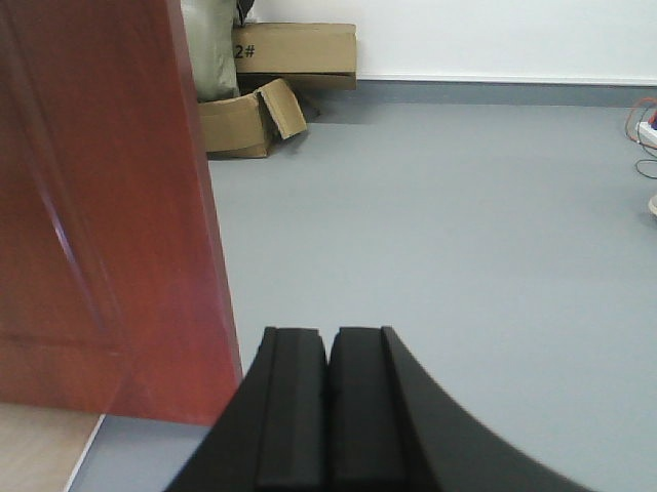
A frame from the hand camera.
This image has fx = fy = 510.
(1) How far from the camera would you say the spot at pixel column 600, row 135 is?
Solution: about 2.109 metres
(2) For this image, determine the depth of the spot at pixel column 550, row 390.
Solution: about 1.137 metres
(3) In this picture, how far from the camera is the spot at pixel column 122, row 90?
Solution: about 0.591 metres
